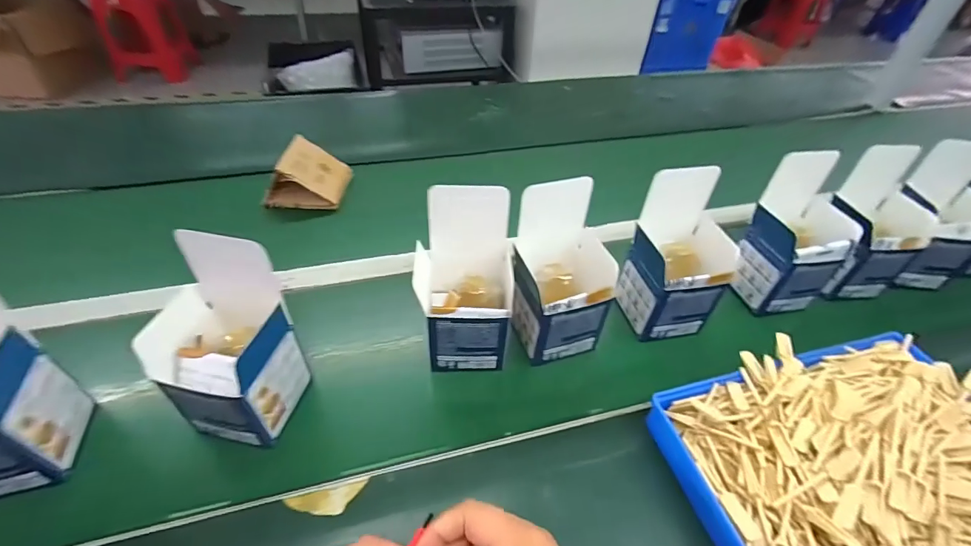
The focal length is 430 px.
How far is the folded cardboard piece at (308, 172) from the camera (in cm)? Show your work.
Endpoints: (302, 135), (269, 207)
Actual size ≈ 12.4 cm
Size in the image = √((302 − 269)² + (207 − 135)²) = 79 px
Distance from the camera = focal length × actual size / size in the image = 430 × 12.4 / 79 = 67.5 cm
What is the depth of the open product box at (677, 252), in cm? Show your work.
Endpoints: (714, 165), (655, 340)
Actual size ≈ 20.9 cm
Size in the image = √((714 − 655)² + (340 − 165)²) = 185 px
Distance from the camera = focal length × actual size / size in the image = 430 × 20.9 / 185 = 48.6 cm
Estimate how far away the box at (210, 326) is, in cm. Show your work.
Endpoints: (221, 234), (221, 437)
Actual size ≈ 17.7 cm
Size in the image = 437 − 234 = 203 px
Distance from the camera = focal length × actual size / size in the image = 430 × 17.7 / 203 = 37.5 cm
